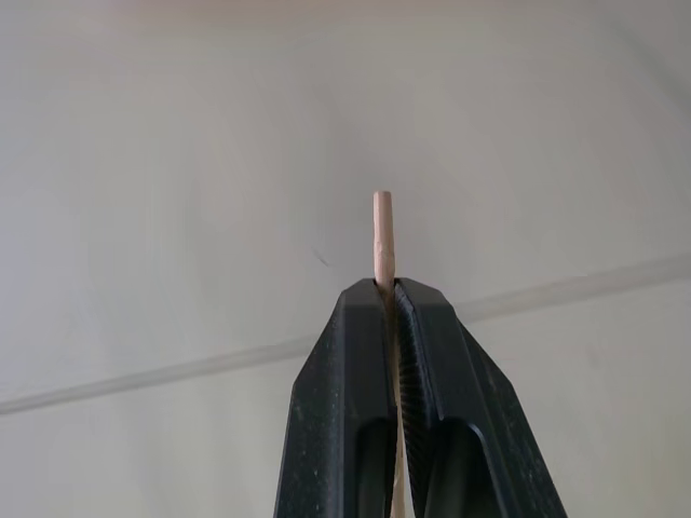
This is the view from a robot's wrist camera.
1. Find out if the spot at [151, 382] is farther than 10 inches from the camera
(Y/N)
N
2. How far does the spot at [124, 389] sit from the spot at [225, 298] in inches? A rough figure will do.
about 2 inches
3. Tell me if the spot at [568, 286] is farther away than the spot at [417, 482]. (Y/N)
Y
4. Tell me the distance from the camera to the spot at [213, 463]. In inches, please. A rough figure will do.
about 6 inches
